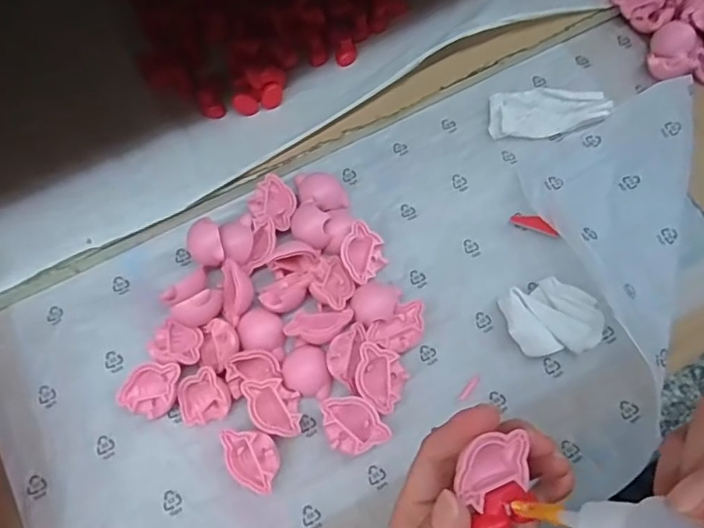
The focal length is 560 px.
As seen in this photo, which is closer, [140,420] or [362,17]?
[140,420]

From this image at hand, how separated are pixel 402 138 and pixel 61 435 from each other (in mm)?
264

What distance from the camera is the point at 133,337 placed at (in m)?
0.33

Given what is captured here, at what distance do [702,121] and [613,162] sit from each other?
0.10 meters

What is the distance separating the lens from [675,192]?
1.061ft

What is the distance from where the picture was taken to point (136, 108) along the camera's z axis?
0.37m

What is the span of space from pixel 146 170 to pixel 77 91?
7.7 centimetres

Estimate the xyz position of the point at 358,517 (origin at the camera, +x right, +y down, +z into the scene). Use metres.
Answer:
(0.004, 0.130, 0.287)

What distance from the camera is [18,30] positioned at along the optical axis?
0.39 meters

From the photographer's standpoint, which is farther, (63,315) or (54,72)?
(54,72)

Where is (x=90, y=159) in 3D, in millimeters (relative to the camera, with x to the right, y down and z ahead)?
(-163, -65, 356)

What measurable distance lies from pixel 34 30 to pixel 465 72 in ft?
0.97

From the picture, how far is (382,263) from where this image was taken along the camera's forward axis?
332 mm

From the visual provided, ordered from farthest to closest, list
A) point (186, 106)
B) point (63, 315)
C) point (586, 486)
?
1. point (186, 106)
2. point (63, 315)
3. point (586, 486)

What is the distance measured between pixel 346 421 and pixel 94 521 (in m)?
0.14

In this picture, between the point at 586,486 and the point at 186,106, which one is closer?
the point at 586,486

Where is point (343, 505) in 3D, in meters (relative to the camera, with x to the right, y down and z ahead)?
(-0.004, 0.124, 0.288)

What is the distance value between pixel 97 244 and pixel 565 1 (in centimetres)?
35.1

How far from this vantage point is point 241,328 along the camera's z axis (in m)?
0.32

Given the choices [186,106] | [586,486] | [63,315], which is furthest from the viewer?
[186,106]

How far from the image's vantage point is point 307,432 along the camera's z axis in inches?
11.91

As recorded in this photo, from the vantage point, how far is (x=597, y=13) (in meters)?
0.40

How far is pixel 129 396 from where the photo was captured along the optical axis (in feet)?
0.99
